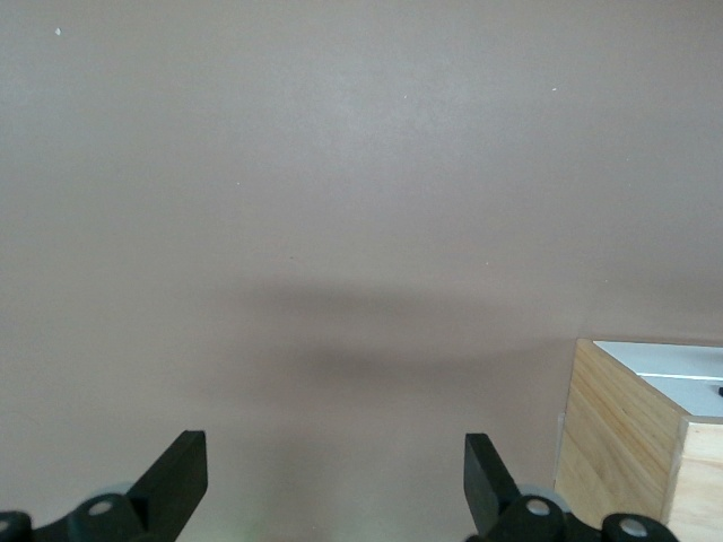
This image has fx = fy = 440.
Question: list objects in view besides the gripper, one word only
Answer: Box

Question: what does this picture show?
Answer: Two black gripper fingers over a mostly empty grey surface, with part of a light wooden box with a white interior at the lower right.

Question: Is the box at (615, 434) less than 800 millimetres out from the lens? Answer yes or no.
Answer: yes

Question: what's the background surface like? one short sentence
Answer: It's a plain, smooth grey surface with a slight sheen and a few tiny white specks.

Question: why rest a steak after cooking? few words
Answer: So it keeps its juices

